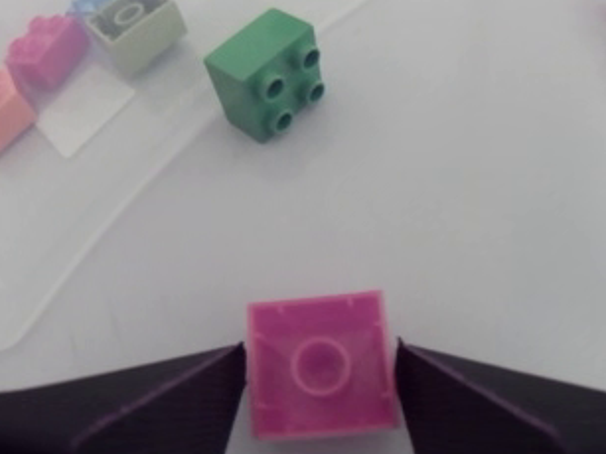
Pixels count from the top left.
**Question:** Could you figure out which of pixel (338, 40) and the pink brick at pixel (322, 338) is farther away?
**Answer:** pixel (338, 40)

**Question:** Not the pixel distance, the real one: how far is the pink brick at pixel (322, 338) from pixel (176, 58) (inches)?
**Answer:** 5.5

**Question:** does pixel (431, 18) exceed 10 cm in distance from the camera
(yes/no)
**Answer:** yes

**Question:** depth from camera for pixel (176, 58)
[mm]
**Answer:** 178

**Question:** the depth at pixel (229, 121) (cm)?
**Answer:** 15.3

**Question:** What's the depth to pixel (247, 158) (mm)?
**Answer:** 149

